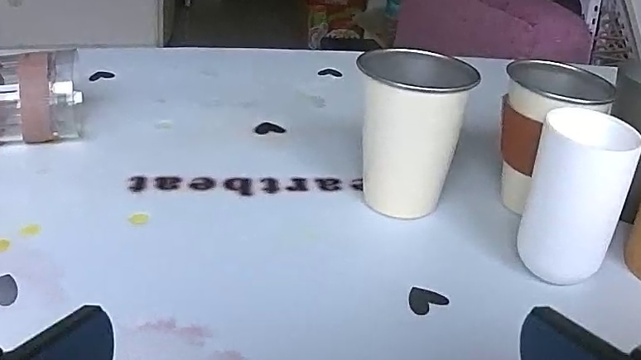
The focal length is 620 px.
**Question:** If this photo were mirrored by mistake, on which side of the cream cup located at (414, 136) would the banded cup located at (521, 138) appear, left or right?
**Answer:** Left.

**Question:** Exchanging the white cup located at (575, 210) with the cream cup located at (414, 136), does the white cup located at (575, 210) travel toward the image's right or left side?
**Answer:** Left.

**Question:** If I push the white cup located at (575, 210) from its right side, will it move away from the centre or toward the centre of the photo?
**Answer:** Toward the centre.

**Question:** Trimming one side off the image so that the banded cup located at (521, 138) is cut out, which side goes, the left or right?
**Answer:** Right.

